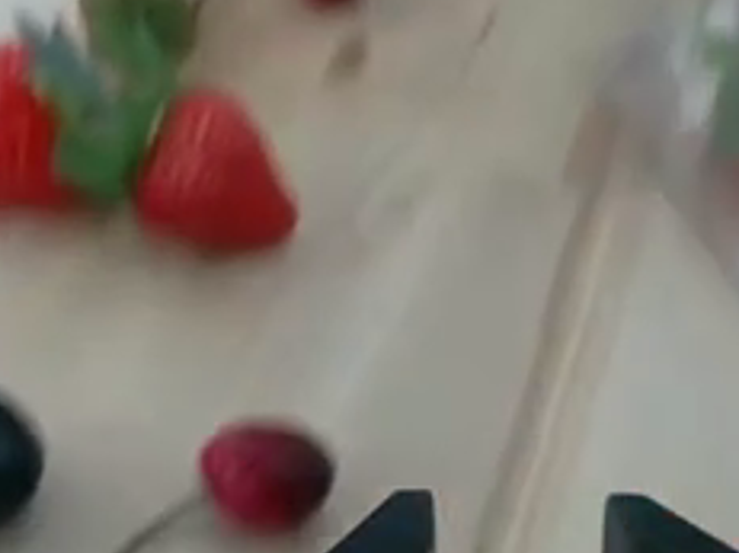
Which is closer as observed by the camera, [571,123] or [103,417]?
[103,417]

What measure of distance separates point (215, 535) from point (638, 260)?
113 mm

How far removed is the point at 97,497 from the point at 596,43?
179 millimetres

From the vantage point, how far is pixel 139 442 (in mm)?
196

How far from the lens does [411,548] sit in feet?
0.290

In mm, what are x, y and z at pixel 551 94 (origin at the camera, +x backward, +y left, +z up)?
(-269, -47, 46)

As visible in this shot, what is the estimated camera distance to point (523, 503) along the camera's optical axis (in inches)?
7.57

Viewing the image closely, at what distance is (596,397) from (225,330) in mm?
77

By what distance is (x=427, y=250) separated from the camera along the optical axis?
231 mm

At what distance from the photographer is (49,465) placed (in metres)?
0.191

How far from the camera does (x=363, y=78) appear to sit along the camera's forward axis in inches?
10.51

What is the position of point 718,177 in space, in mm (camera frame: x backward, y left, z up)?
(-254, -86, 24)

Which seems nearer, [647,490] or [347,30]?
[647,490]

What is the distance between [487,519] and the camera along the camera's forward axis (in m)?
0.190

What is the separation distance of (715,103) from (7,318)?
0.597 feet

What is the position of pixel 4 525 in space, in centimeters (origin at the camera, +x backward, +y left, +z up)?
(-18.3, 6.4, -4.4)

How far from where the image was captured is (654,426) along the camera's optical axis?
20.5 cm

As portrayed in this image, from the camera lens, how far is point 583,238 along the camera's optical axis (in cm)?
23.7

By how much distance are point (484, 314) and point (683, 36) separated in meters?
0.119
